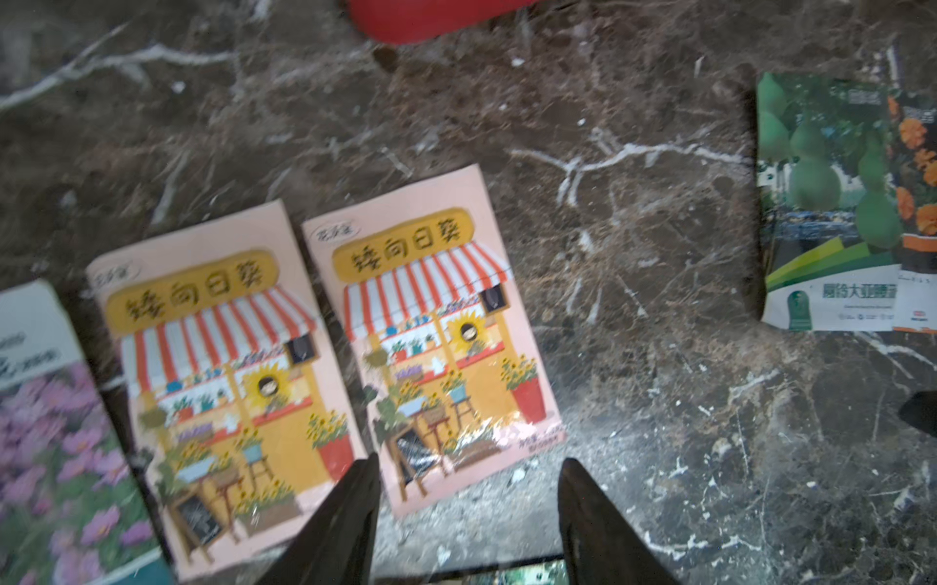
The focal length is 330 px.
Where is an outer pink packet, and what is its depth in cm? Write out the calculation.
Location: (408, 252)
Endpoints: (388, 194), (481, 478)
Size in pixels = sqrt((481 - 388)**2 + (478 - 194)**2) = 299 px
Real size ~ 17.2 cm
Distance = focal length * real size / size in pixels = 330 * 17.2 / 299 = 19.0 cm
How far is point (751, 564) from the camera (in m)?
0.226
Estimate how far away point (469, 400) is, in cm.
20.1
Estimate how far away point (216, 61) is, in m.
0.194
